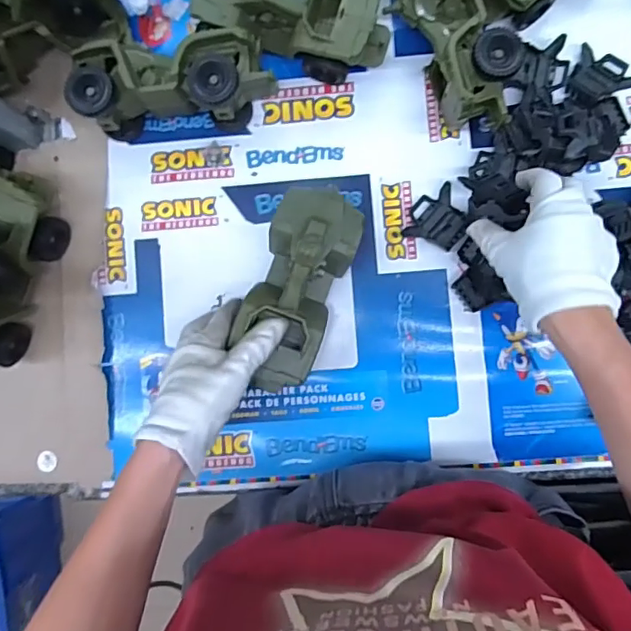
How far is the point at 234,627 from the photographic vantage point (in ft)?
0.84

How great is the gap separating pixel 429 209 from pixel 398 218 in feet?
0.10

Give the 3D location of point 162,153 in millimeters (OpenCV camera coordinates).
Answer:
(-158, -168, 547)

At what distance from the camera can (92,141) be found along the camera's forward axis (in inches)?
21.71

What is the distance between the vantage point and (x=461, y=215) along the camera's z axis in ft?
1.66

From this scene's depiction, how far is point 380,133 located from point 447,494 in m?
0.35

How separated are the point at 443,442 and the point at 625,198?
0.967 feet

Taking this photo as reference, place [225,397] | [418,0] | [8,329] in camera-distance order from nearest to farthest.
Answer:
1. [225,397]
2. [418,0]
3. [8,329]

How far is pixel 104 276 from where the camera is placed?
0.55 metres

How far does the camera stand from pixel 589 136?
1.543 ft

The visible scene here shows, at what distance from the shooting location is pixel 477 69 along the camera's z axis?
461 millimetres

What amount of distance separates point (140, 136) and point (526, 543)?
19.85 inches

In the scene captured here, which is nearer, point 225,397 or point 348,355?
point 225,397

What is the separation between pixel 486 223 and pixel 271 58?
27.3 centimetres

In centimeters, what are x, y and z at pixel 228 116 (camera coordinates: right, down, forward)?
(-8.4, -19.2, 50.5)

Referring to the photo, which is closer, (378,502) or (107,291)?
(378,502)

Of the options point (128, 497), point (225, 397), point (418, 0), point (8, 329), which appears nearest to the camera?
point (128, 497)

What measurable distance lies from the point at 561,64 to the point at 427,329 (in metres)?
0.29

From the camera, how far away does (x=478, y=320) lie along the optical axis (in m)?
0.52

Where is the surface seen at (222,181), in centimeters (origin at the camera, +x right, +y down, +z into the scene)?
(-9.6, -13.9, 54.4)

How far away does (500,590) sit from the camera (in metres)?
0.24

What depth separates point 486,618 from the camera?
21.8 cm

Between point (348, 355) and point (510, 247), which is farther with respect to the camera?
point (348, 355)
